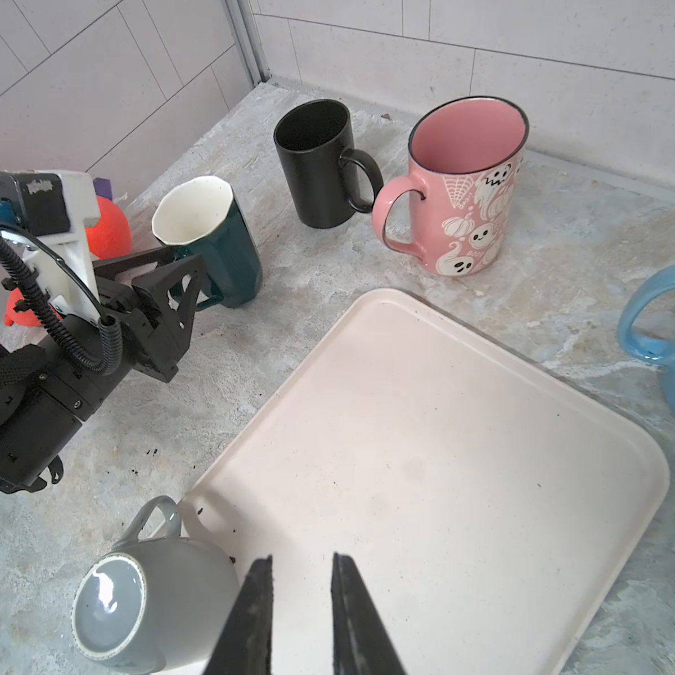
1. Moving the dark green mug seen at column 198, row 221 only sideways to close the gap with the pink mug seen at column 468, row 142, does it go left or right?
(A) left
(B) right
(B) right
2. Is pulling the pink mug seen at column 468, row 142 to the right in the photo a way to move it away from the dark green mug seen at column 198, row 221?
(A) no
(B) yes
(B) yes
